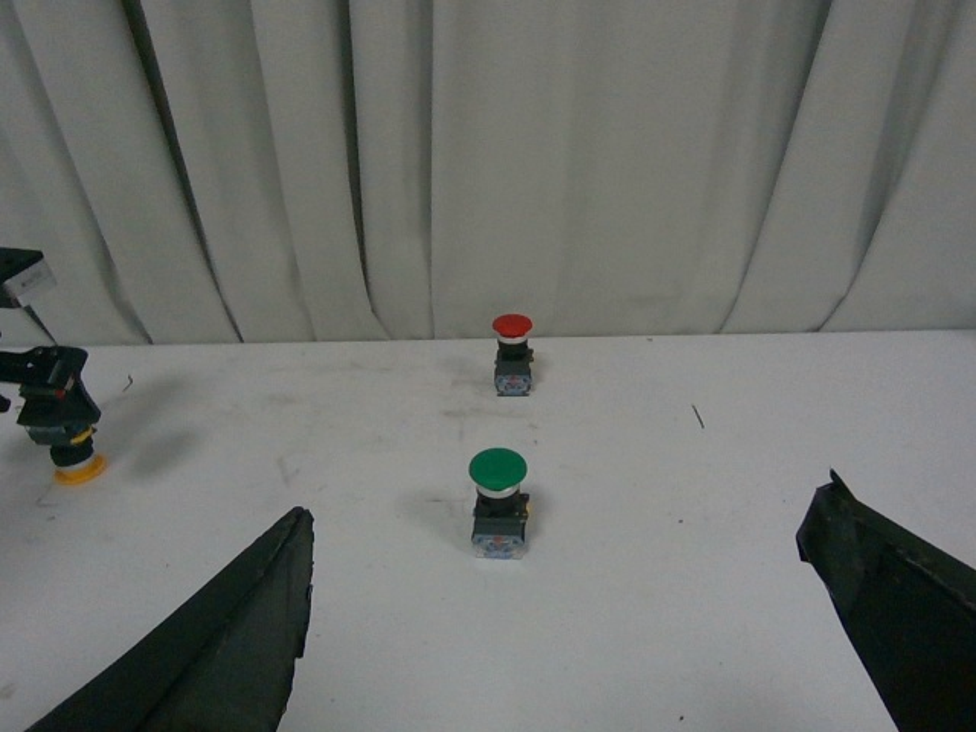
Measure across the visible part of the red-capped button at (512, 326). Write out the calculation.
Actual span ≈ 3.6 cm
Endpoints: (493, 326), (531, 326)
Span in pixels = 531 − 493 = 38 px
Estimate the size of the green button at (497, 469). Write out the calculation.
Actual span ≈ 3.9 cm
Endpoints: (468, 469), (526, 469)
Span in pixels = 526 − 468 = 58 px
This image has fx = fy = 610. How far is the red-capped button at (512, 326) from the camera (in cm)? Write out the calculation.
Depth = focal length × actual span / span in pixels = 610 × 3.6 / 38 = 57.8 cm
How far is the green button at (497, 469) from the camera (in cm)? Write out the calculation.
Depth = focal length × actual span / span in pixels = 610 × 3.9 / 58 = 41.0 cm
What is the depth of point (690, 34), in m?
0.52
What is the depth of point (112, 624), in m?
0.40
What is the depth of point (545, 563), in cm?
42.7
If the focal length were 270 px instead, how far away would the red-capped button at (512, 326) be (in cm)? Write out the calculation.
Depth = focal length × actual span / span in pixels = 270 × 3.6 / 38 = 25.6 cm
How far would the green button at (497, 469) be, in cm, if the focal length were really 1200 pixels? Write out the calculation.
Depth = focal length × actual span / span in pixels = 1200 × 3.9 / 58 = 80.7 cm
